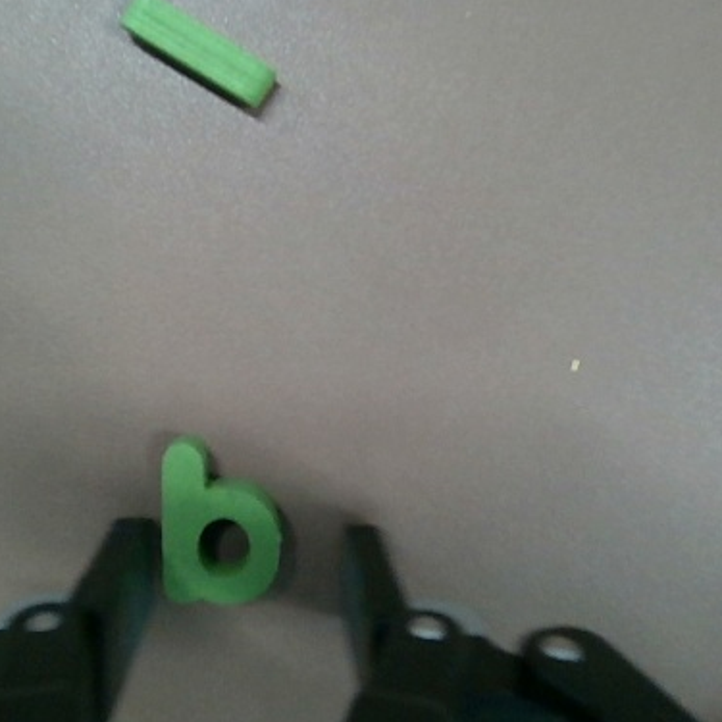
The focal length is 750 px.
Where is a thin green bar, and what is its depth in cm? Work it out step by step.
Position in the image: (153, 22)
Edge pixels: (129, 7), (269, 93)
Apparent size = sqrt((269 - 129)**2 + (93 - 7)**2) = 164 px
True size ~ 3.3 cm
Depth = focal length * true size / apparent size = 750 * 3.3 / 164 = 15.1 cm
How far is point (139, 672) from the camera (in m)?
0.158
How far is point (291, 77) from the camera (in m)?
0.154
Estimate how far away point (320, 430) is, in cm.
15.6
